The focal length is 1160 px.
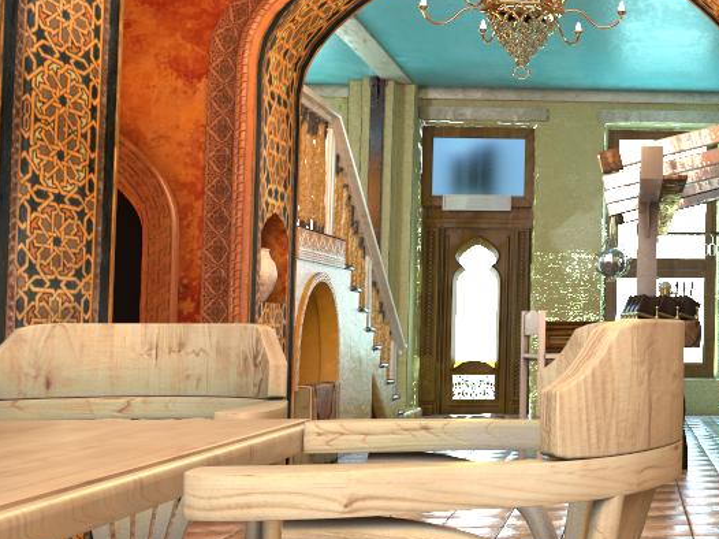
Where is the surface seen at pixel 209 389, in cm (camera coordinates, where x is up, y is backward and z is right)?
(-27, -285, -31)

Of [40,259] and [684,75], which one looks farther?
[684,75]

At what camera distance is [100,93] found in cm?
640

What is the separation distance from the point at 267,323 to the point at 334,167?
2497mm

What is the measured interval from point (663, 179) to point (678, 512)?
2.86 meters

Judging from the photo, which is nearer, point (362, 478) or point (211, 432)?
point (362, 478)

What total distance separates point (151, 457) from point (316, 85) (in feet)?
50.1

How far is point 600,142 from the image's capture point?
15.8m

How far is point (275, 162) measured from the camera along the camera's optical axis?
912 centimetres

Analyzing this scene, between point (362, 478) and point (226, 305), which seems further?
point (226, 305)

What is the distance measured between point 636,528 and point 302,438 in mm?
696

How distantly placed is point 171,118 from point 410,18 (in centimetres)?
469

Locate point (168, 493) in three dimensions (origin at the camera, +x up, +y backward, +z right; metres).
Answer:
(-0.26, -1.50, -0.21)

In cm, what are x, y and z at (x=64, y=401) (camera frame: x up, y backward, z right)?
(-29, -289, -61)

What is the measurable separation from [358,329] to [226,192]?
3487 mm

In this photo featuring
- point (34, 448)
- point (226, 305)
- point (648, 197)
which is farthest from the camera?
point (648, 197)

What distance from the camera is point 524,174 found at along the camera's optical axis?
1615cm

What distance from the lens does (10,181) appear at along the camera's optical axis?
18.4 ft

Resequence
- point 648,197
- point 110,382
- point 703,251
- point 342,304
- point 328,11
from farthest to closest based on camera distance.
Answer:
1. point 703,251
2. point 342,304
3. point 648,197
4. point 328,11
5. point 110,382

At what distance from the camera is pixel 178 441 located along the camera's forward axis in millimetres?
1758

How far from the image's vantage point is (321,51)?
48.0 ft

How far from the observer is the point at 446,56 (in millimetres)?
14446

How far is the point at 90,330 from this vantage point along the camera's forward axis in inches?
115
